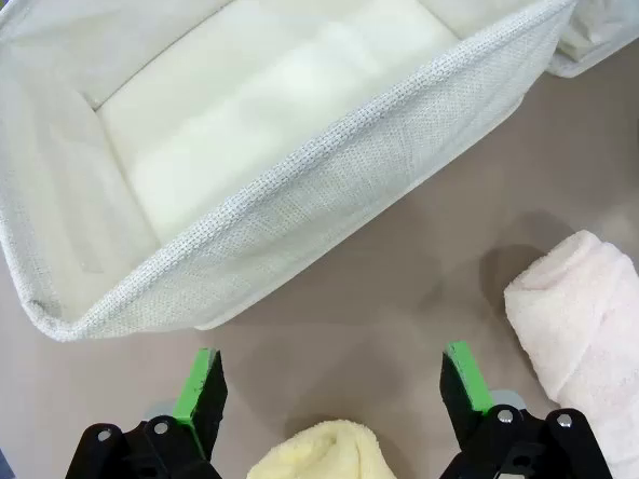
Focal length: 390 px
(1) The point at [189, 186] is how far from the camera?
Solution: 259 mm.
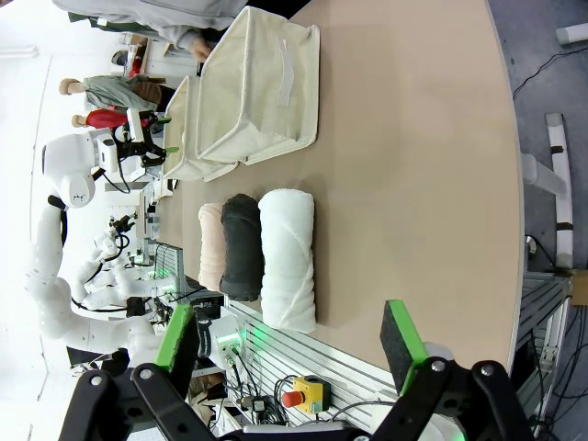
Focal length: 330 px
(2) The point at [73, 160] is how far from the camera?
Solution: 605 mm.
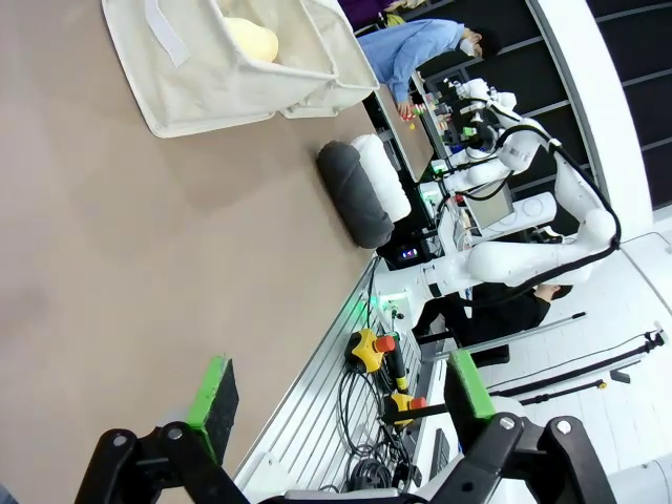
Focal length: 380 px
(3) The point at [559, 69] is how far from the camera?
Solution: 3413 mm.
